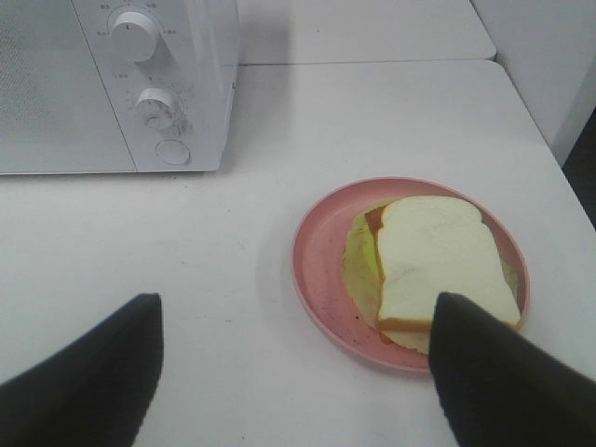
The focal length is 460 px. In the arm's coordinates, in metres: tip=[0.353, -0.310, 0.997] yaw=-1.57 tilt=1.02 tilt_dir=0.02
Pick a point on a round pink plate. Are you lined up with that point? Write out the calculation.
Round pink plate: at (321, 233)
Going straight down, the gripper lands: below the image
Gap right in the image: about 0.022 m
Gap up in the image: about 0.216 m
Image right, in the arm's axes = (cos(yaw), sin(yaw)) = (cos(-1.57), sin(-1.57)) = (0.001, -1.000)
Image up, in the arm's axes = (-sin(yaw), cos(yaw)) = (1.000, 0.001)
Move = gap right * image right + gap up * image up = 0.022 * (0.001, -1.000) + 0.216 * (1.000, 0.001) = (0.216, -0.022) m
Goal = tip + move = (0.353, -0.310) + (0.216, -0.022) = (0.569, -0.332) m
Distance to move = sqrt(0.216^2 + (-0.022)^2) = 0.217 m
Lined up (within 0.02 m)? 0.217 >= 0.02, so no
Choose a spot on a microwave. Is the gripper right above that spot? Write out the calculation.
Microwave: at (116, 86)
Going straight down, the gripper lands: below the image
Gap right in the image: about -0.171 m
Gap up in the image: about 0.313 m
Image right, in the arm's axes = (cos(yaw), sin(yaw)) = (cos(-1.57), sin(-1.57)) = (0.001, -1.000)
Image up, in the arm's axes = (-sin(yaw), cos(yaw)) = (1.000, 0.001)
Move = gap right * image right + gap up * image up = -0.171 * (0.001, -1.000) + 0.313 * (1.000, 0.001) = (0.313, 0.171) m
Goal = tip + move = (0.353, -0.310) + (0.313, 0.171) = (0.666, -0.139) m
Distance to move = sqrt(0.313^2 + 0.171^2) = 0.357 m
Lined up (within 0.02 m)? 0.357 >= 0.02, so no
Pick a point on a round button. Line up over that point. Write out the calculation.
Round button: at (170, 151)
Going straight down, the gripper lands: below the image
Gap right in the image: about -0.138 m
Gap up in the image: about 0.306 m
Image right, in the arm's axes = (cos(yaw), sin(yaw)) = (cos(-1.57), sin(-1.57)) = (0.001, -1.000)
Image up, in the arm's axes = (-sin(yaw), cos(yaw)) = (1.000, 0.001)
Move = gap right * image right + gap up * image up = -0.138 * (0.001, -1.000) + 0.306 * (1.000, 0.001) = (0.306, 0.138) m
Goal = tip + move = (0.353, -0.310) + (0.306, 0.138) = (0.659, -0.172) m
Distance to move = sqrt(0.306^2 + 0.138^2) = 0.336 m
Lined up before the move (within 0.02 m)? 0.336 >= 0.02, so no
